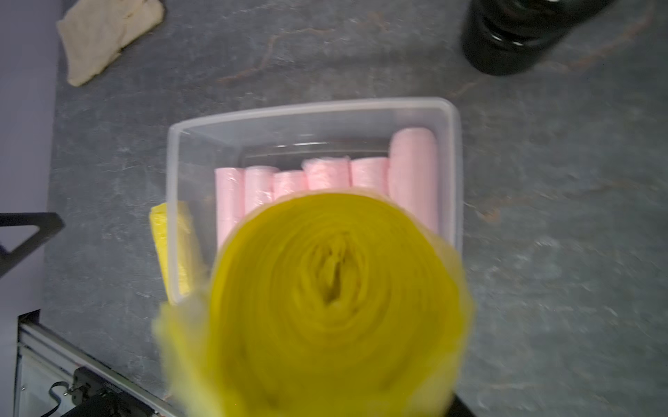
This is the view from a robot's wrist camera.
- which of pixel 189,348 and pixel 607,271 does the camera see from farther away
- pixel 607,271
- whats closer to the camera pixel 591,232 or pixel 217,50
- pixel 591,232
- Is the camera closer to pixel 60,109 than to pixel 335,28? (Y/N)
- N
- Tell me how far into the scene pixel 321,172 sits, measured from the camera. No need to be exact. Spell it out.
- two hundred fifty-one millimetres
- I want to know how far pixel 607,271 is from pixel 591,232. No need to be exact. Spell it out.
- thirty-eight millimetres
